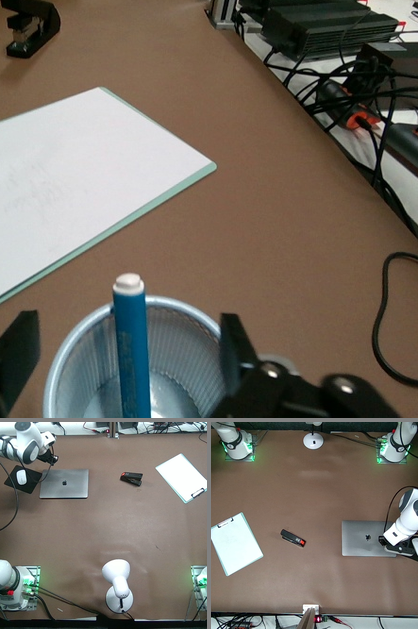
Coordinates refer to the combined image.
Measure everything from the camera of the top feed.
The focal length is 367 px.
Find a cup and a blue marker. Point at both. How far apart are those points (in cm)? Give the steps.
Cup: at (78, 361), depth ≈ 18.0 cm
Blue marker: at (128, 343), depth ≈ 16.7 cm
Difference in the image plane ≈ 2.9 cm
Depth difference = 18.0 - 16.7 = 1.3 cm
Distance = sqrt(difference in the image plane^2 + depth difference^2) = sqrt(2.9^2 + 1.3^2) = 3.2 cm
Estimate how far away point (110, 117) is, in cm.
47.2
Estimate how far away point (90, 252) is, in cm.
32.1
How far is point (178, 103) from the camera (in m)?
0.52
